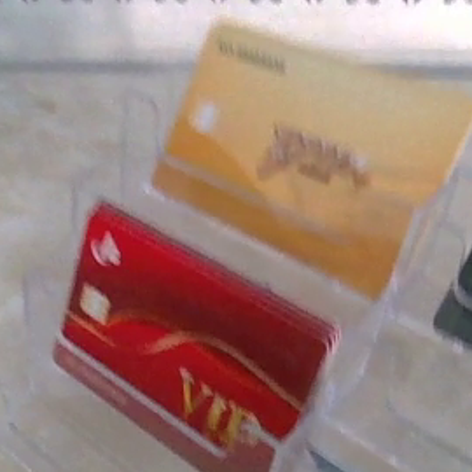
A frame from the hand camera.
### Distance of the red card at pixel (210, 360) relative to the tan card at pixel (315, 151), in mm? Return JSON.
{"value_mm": 65}

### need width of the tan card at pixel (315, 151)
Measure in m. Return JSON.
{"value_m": 0.054}

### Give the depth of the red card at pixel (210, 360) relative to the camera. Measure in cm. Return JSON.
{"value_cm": 18.8}

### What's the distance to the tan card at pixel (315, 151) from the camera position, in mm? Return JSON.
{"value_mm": 192}

